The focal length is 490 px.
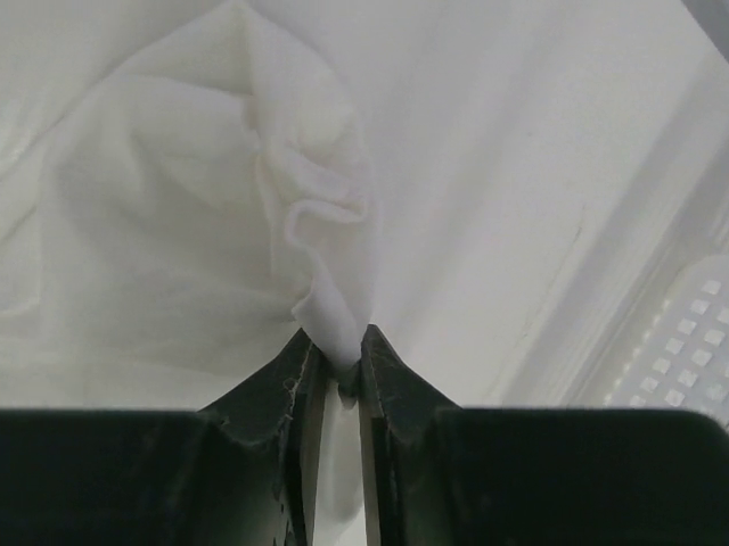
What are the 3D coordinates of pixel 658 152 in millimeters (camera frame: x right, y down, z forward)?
(128, -53, 217)

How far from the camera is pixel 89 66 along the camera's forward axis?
0.385ft

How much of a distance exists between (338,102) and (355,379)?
0.260ft

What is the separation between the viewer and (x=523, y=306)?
8.35 inches

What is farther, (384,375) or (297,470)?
(384,375)

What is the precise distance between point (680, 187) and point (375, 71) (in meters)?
0.167

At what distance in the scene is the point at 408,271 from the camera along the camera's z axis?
0.179 meters

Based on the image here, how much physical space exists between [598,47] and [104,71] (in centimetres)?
16.8

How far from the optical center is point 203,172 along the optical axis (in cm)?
13.4

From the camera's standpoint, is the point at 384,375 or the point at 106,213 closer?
the point at 384,375

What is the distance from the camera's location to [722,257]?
0.770 feet

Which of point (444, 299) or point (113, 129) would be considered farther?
point (444, 299)

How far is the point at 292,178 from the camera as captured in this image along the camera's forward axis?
0.139 meters

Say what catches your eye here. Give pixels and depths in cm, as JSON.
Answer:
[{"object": "white cloth", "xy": [320, 229], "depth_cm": 15.1}]

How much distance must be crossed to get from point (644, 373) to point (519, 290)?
0.087 meters

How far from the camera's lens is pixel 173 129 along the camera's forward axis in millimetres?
126

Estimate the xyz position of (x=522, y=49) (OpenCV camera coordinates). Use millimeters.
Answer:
(54, -77, 170)

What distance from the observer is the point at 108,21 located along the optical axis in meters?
0.116
